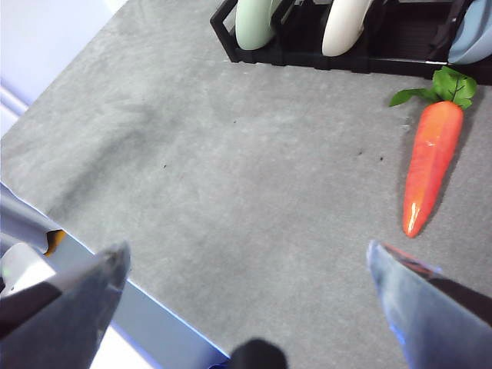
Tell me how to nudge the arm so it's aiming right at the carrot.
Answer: 20.8 cm right / 3.4 cm up.
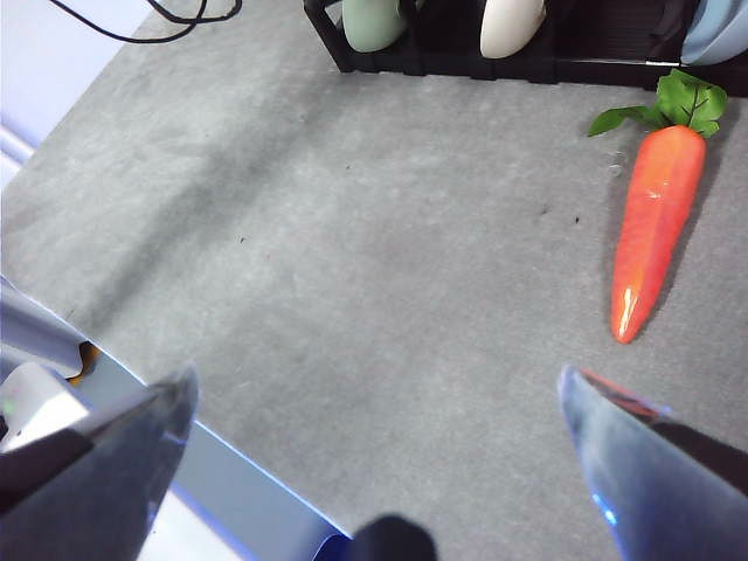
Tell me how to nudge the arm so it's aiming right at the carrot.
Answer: 19.8 cm right / 5.3 cm up.
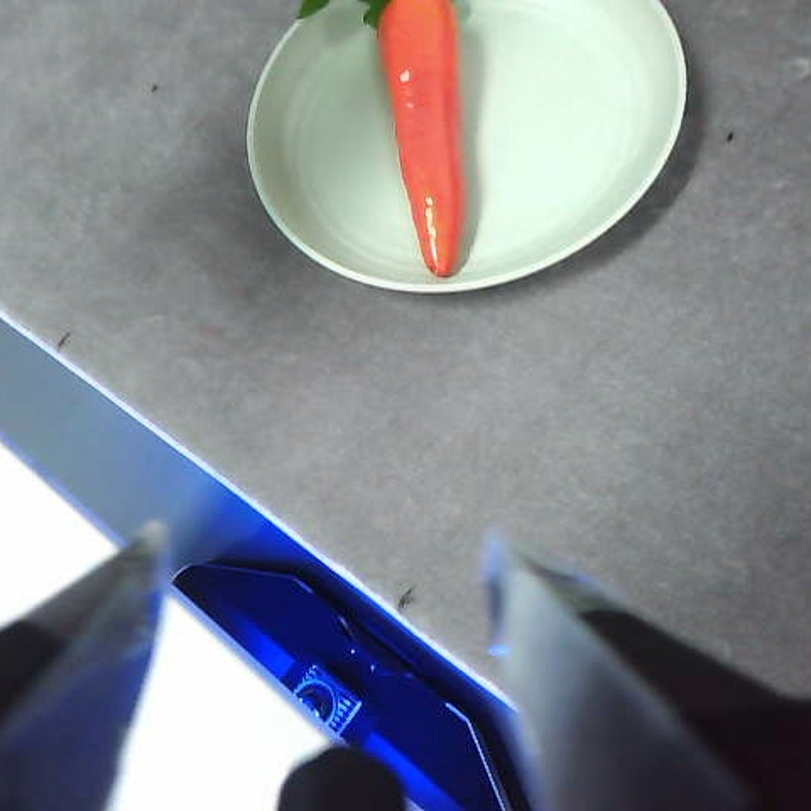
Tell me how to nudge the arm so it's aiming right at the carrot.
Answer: 4.0 cm right / 10.5 cm up.
